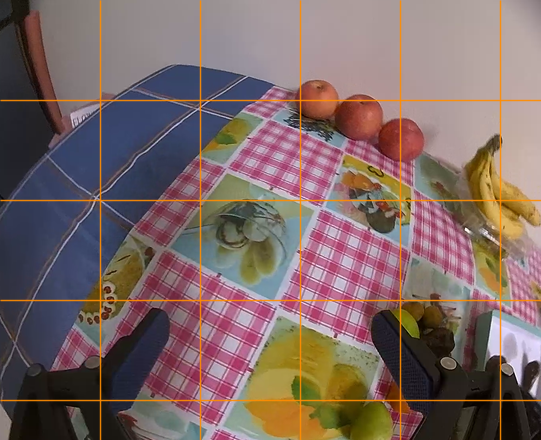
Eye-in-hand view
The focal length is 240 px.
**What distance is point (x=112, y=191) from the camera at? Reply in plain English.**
By my estimate, point (x=112, y=191) is 10.2 in from the camera.

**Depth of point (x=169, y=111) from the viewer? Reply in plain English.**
Measured from the camera, point (x=169, y=111) is 14.3 in away.

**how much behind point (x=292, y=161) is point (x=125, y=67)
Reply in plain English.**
In this image, point (x=125, y=67) is behind point (x=292, y=161) by roughly 8.3 in.

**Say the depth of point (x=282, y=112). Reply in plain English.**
The range from the camera to point (x=282, y=112) is 15.1 in.

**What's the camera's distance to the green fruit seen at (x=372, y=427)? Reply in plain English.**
From the viewpoint of this photo, the green fruit seen at (x=372, y=427) is 5.2 in away.

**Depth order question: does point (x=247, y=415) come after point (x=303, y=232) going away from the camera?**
No.

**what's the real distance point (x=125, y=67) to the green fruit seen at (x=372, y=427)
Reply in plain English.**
The straight-line distance between point (x=125, y=67) and the green fruit seen at (x=372, y=427) is 35.5 in.

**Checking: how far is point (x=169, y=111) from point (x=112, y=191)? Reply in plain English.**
A string stretched from point (x=169, y=111) to point (x=112, y=191) would measure 7.2 in.

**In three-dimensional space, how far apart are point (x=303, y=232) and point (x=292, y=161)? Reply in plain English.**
Going straight from point (x=303, y=232) to point (x=292, y=161) covers 4.1 in.

